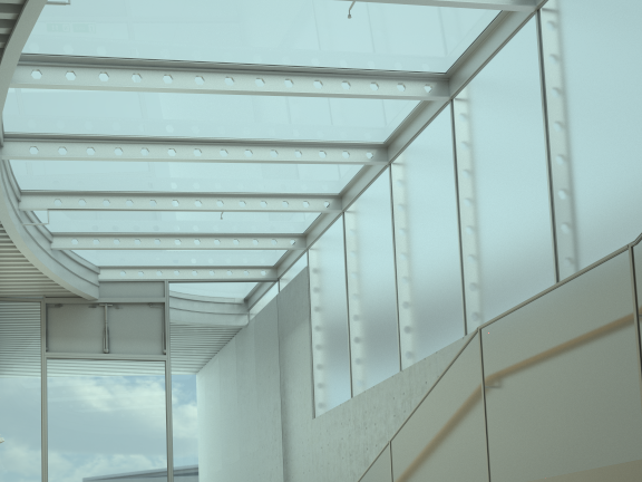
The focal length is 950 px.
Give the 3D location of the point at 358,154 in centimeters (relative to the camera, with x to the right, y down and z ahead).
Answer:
(44, -98, 1190)

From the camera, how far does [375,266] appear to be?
12211 millimetres

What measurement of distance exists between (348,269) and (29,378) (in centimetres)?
550

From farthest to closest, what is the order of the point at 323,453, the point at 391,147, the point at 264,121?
the point at 323,453, the point at 391,147, the point at 264,121

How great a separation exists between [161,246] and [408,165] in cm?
456

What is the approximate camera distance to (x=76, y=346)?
1520cm

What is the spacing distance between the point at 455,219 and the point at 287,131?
2.37 metres

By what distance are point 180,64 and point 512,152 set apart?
10.6 feet

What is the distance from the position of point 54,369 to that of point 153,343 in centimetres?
168

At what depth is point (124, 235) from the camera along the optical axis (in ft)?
46.7

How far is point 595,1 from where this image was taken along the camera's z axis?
26.4ft

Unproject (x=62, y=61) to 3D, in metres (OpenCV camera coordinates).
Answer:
(-2.38, -1.59, 9.24)

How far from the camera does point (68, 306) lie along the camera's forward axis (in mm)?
15392

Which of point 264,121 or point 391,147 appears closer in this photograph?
point 264,121

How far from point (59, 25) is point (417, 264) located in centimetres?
454

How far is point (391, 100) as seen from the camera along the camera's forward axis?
10.9m

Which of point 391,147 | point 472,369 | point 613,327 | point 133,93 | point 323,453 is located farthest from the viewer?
point 323,453

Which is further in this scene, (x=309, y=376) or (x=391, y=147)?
(x=309, y=376)

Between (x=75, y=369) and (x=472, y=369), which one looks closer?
(x=472, y=369)

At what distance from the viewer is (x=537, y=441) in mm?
5157

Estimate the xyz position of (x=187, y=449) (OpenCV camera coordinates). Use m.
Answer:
(-2.18, 3.35, 15.13)

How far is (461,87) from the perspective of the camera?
10219mm

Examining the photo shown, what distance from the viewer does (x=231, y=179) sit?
12.5m
